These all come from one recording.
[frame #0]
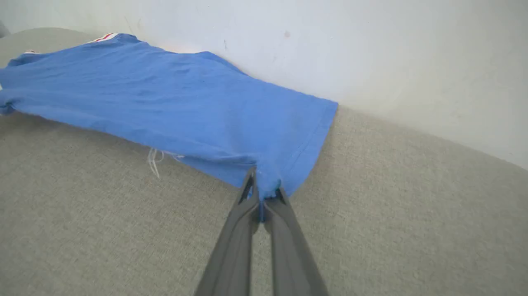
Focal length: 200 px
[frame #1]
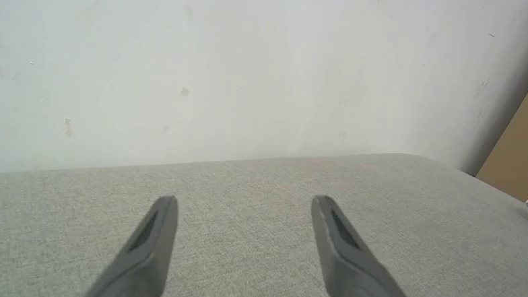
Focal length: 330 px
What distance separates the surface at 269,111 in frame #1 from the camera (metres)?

0.510

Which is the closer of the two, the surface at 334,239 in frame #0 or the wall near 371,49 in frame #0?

surface at 334,239 in frame #0

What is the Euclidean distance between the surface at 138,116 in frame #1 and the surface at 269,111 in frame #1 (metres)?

0.195

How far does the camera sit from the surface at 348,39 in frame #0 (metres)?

0.320

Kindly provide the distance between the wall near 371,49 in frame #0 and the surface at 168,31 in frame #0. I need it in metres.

0.422

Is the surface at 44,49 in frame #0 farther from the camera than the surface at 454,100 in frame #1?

No.

